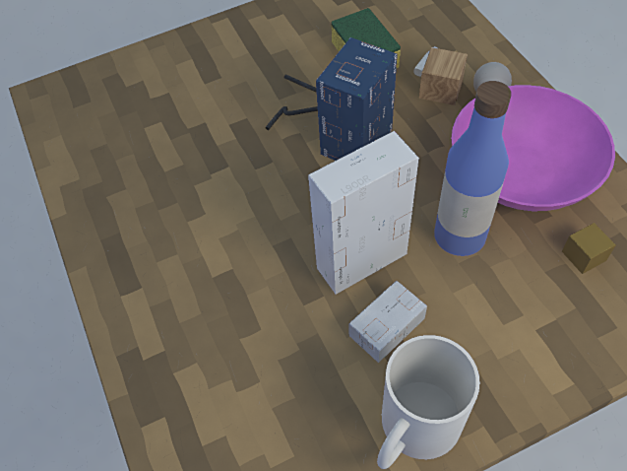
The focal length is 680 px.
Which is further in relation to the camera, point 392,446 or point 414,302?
point 414,302

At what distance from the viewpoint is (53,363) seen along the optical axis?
1590mm

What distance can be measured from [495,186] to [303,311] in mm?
246

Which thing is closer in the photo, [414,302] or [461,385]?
[461,385]

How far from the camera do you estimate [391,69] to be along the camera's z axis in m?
0.786

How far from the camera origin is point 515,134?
86.6 cm

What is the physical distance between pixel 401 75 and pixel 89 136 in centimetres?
43.7

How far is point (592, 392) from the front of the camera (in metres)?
0.690

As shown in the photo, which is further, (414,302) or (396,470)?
(414,302)

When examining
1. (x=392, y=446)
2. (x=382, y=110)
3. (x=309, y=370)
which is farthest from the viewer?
(x=382, y=110)

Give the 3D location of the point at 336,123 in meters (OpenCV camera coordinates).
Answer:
(0.027, -0.133, 0.807)

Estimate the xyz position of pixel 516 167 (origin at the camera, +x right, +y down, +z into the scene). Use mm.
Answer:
(251, -85, 843)

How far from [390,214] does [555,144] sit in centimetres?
28.9

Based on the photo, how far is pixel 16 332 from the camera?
163.9cm

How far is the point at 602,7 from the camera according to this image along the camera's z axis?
2156 millimetres

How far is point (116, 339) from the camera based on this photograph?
748 millimetres

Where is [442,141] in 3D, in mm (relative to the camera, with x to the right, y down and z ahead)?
(166, -121, 877)

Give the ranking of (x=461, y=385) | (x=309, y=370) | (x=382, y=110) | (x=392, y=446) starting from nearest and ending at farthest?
(x=392, y=446) < (x=461, y=385) < (x=309, y=370) < (x=382, y=110)

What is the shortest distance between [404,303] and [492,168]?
0.168 meters

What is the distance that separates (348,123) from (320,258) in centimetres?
16.6

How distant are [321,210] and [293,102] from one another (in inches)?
12.49

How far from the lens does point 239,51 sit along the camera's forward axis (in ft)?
3.243

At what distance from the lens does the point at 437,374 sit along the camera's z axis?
2.208ft
